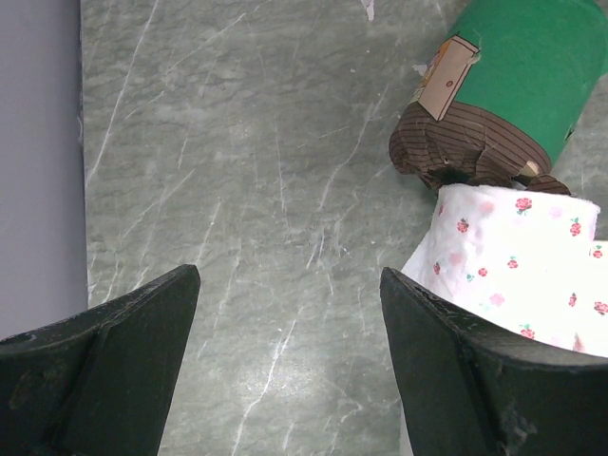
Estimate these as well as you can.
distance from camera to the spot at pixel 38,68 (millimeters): 327
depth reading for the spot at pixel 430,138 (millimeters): 264
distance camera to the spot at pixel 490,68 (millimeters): 246
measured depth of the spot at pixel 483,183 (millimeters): 268
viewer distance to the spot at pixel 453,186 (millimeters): 276
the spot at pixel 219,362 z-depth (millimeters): 352
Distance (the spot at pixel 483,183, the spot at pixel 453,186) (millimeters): 20
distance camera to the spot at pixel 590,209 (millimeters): 237
